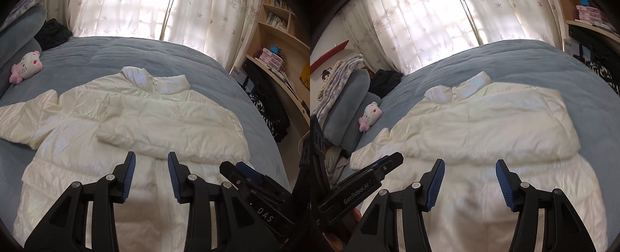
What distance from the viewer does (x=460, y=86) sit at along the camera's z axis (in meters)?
0.460

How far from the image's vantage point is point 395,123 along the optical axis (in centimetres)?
56.2

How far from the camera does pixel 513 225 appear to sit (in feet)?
0.445

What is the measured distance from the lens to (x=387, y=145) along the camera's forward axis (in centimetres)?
39.2

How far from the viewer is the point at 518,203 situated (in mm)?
61

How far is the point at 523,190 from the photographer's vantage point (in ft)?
0.223

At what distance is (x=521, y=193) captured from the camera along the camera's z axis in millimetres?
68

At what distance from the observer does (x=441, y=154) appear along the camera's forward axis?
28.6 centimetres
